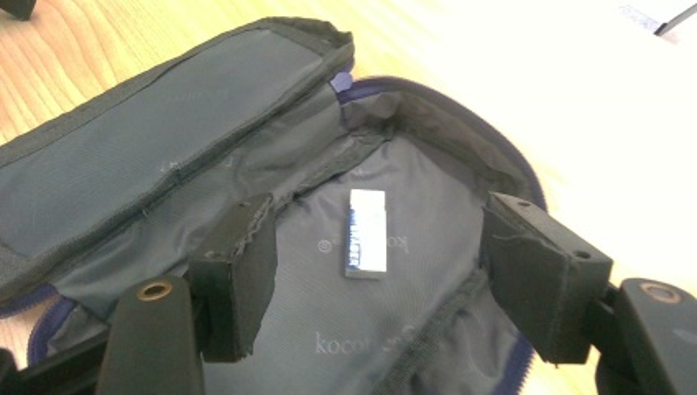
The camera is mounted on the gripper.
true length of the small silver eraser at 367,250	4cm.
